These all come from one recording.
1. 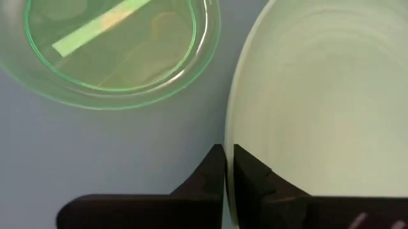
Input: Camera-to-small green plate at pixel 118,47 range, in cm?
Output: 15.7 centimetres
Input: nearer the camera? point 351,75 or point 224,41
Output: point 351,75
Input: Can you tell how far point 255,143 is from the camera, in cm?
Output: 12.8 centimetres
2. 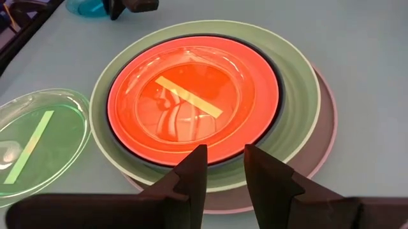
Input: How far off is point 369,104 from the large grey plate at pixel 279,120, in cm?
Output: 14.0 centimetres
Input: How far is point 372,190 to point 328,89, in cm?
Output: 11.8 centimetres
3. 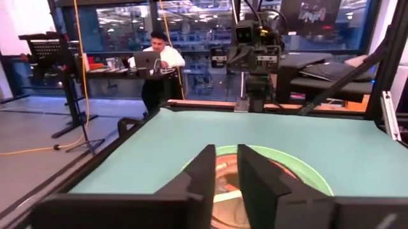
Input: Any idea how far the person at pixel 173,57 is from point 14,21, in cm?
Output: 283.3 centimetres
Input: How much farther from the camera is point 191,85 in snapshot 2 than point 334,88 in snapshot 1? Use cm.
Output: 11.1 centimetres
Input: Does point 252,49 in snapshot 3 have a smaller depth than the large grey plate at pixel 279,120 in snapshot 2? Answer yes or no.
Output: no
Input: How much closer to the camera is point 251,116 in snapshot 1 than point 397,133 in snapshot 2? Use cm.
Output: 9.6 centimetres
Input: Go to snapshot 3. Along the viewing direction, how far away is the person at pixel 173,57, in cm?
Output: 248.7 centimetres
